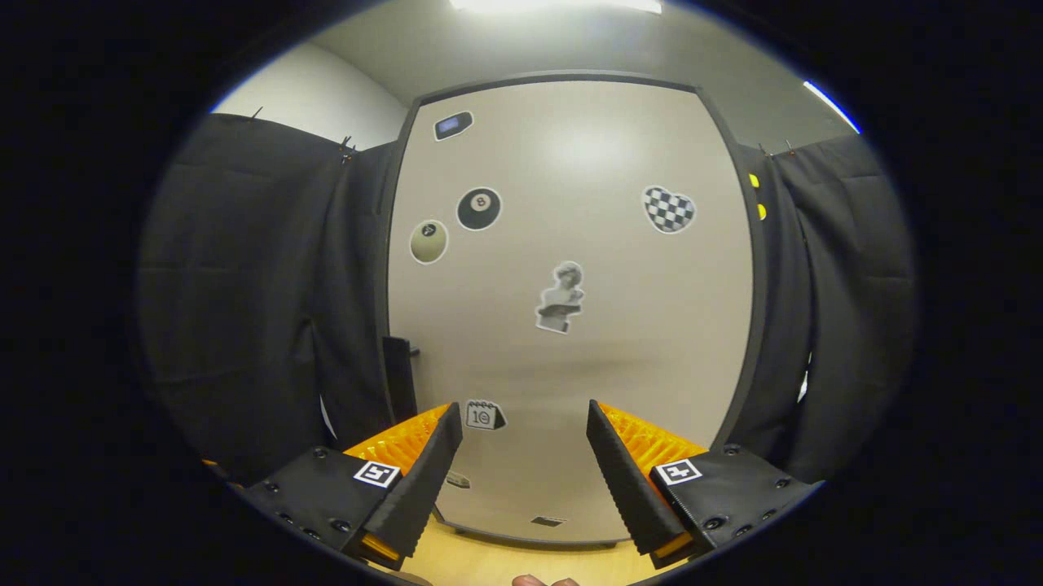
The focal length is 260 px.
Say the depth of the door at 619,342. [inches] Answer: 8.1 inches
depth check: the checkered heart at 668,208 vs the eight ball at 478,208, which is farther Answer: the eight ball
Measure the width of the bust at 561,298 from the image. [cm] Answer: 3.4 centimeters
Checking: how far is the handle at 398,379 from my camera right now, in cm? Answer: 21.3 centimeters
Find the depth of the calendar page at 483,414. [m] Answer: 0.237 meters
